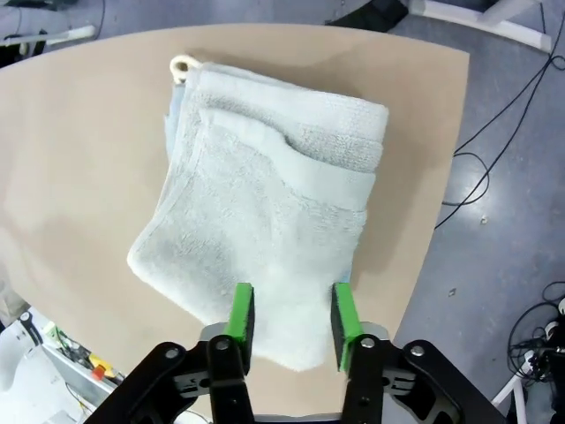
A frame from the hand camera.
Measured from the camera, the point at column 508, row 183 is 94.7 centimeters away.
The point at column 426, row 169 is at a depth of 22.1 centimeters.
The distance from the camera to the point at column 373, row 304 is 28.4 centimeters.
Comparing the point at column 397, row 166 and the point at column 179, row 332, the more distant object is the point at column 179, row 332.
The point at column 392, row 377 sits 9.3 centimeters from the camera.
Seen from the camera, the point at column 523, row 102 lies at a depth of 81.9 centimeters.
